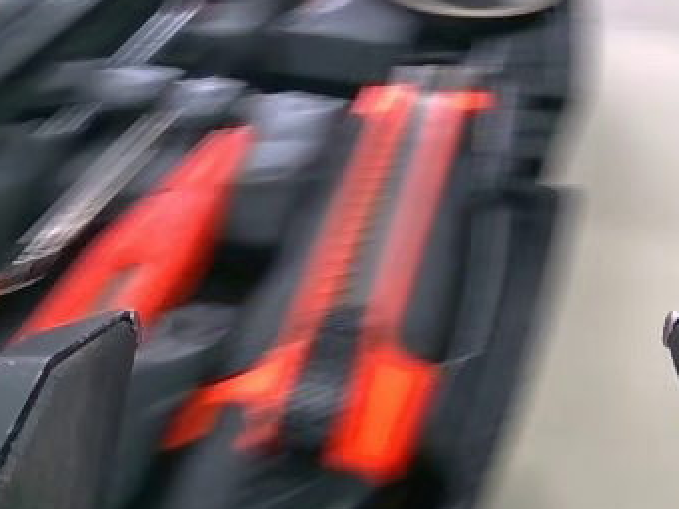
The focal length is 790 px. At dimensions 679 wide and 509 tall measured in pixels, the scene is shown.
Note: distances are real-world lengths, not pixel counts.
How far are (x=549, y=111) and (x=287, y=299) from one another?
0.299ft

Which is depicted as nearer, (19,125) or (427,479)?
(427,479)

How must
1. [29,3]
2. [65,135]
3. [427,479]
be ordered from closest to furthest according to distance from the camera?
[427,479] < [65,135] < [29,3]

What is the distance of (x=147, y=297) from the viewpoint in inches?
6.09

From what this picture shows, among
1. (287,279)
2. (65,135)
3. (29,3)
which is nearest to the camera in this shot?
(287,279)

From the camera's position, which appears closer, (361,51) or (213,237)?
(213,237)

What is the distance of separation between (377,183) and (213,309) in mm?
49

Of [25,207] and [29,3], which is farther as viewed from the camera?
[29,3]

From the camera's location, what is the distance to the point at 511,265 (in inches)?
6.32

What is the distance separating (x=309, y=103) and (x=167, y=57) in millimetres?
50

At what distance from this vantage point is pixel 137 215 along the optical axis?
0.174 m

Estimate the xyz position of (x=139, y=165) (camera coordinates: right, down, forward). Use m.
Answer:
(-0.047, -0.021, 0.188)

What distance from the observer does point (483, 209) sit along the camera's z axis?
173mm

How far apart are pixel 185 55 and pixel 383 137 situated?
6.9 centimetres

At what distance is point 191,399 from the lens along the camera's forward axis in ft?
0.452

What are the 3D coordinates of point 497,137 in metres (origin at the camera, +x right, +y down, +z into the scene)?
(0.038, -0.028, 0.191)

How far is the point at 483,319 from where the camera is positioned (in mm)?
148

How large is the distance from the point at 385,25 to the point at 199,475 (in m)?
0.161

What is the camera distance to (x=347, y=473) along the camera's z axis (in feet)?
0.410

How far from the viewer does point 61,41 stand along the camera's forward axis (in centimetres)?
21.9

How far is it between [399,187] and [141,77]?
8.1 cm

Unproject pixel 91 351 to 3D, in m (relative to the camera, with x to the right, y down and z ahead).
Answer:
(-0.027, 0.011, 0.087)

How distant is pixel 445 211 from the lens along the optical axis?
0.174 meters
